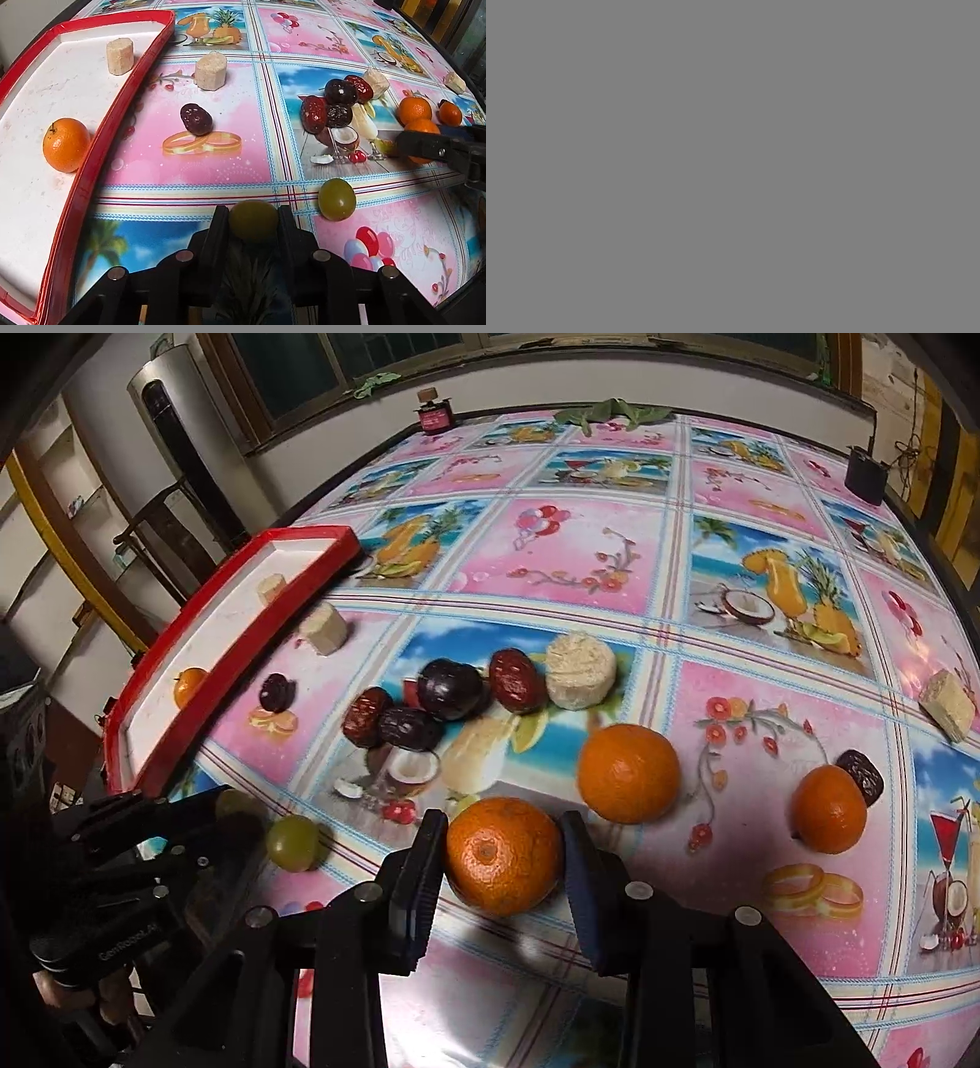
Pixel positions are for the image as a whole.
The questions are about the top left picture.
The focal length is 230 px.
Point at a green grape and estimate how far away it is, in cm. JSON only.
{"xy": [253, 221], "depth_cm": 11.1}
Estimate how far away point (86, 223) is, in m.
0.11
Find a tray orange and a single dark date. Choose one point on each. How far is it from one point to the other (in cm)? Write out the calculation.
Tray orange: at (66, 144), depth ≈ 10.8 cm
Single dark date: at (196, 118), depth ≈ 14.7 cm
Offset across the image ≈ 7.9 cm
Depth offset = 14.7 − 10.8 = 3.9 cm
Total distance = √(offset across the image² + depth offset²) = √(7.9² + 3.9²) = 8.8 cm
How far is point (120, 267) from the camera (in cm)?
6.6
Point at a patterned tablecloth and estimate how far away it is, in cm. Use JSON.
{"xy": [226, 170], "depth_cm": 14.6}
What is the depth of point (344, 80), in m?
0.18
